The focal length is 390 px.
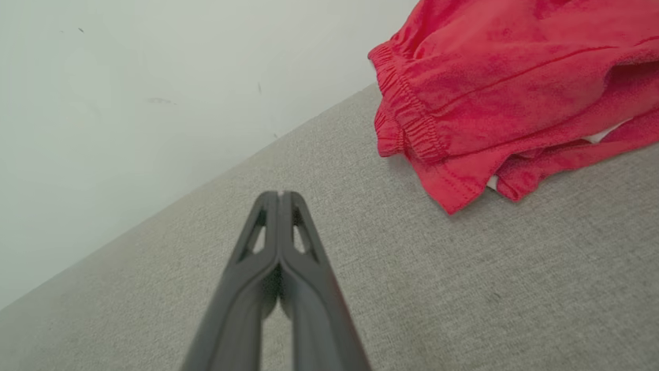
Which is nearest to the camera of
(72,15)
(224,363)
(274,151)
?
(224,363)

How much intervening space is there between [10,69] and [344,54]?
0.558m

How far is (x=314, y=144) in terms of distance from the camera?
0.368 m

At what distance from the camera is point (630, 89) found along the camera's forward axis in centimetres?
18.3

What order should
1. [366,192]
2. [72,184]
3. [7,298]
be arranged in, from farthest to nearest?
[7,298]
[72,184]
[366,192]

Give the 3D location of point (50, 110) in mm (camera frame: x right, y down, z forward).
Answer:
(-485, -128, 604)

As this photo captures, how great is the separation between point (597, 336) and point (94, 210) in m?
0.807

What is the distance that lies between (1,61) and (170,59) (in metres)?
0.279

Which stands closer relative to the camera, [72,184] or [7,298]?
[72,184]

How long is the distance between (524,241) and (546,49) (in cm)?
8.8

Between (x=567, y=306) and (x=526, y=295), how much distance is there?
15 millimetres

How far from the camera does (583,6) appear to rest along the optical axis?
0.653ft

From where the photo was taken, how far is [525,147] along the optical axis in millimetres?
194

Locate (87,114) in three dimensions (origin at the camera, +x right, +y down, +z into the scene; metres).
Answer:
(-0.422, -0.121, 0.619)

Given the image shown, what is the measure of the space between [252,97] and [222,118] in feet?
0.222

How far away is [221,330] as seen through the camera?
63 mm

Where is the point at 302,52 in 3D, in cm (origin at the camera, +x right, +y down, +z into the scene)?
(-4.5, -21.8, 61.9)

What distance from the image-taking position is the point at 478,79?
18.8 centimetres

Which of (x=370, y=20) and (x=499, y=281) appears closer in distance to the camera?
(x=499, y=281)

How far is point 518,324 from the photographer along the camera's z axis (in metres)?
0.169

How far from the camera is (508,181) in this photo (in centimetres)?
20.5

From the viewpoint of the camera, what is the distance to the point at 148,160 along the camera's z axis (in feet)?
2.246

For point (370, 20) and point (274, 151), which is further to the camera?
point (370, 20)
